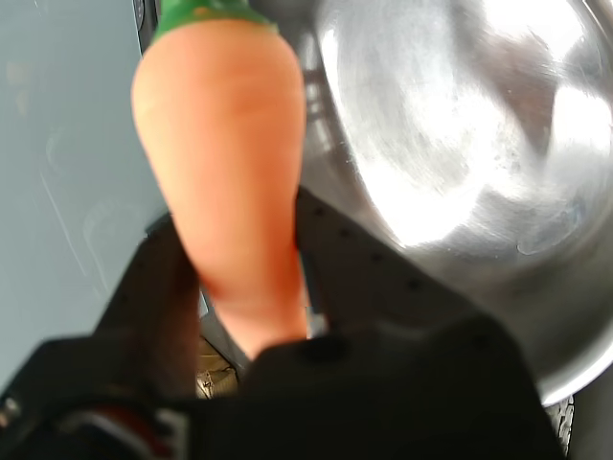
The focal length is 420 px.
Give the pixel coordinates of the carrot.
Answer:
(231, 172)

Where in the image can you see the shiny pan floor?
(450, 134)

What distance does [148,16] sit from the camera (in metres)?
0.340
